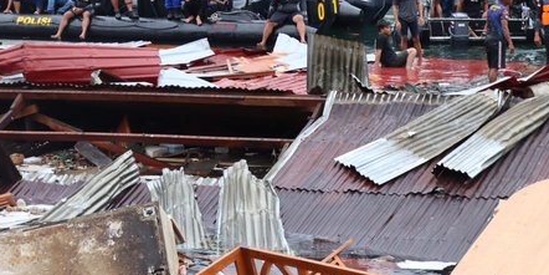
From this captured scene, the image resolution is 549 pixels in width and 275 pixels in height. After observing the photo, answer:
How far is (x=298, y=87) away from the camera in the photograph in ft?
64.0

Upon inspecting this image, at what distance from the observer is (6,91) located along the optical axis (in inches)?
685

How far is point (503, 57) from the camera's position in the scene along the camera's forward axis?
69.5 ft

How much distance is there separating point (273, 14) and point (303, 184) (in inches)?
488

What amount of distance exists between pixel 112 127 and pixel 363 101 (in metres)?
4.16

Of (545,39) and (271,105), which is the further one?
(545,39)

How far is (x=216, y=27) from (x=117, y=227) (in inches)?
631

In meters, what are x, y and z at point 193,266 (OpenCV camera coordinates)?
(-0.76, 1.21, 12.22)

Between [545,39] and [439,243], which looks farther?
[545,39]

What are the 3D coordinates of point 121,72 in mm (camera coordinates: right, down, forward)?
(-2216, -933, 18777)

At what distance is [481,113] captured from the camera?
14.2 m

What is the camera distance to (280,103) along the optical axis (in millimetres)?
16116

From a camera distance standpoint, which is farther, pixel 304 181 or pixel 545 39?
pixel 545 39

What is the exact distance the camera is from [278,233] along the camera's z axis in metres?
13.1

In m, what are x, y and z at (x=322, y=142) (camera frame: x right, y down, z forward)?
(0.54, 0.06, 14.73)

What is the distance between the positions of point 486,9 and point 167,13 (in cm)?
677

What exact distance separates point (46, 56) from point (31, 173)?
286cm

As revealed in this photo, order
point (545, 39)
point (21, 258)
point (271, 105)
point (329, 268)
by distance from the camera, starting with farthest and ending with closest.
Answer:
point (545, 39) → point (271, 105) → point (21, 258) → point (329, 268)

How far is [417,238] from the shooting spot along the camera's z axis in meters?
12.7

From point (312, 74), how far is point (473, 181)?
12.7 ft

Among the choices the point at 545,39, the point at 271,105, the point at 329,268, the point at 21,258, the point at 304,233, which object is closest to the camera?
the point at 329,268

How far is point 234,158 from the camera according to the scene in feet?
55.3

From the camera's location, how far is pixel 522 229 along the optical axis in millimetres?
12091
